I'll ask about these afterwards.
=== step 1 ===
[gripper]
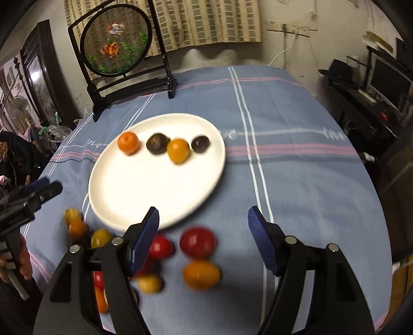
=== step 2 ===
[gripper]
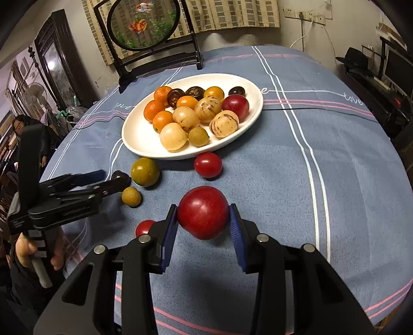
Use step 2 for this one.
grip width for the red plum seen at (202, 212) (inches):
1.5
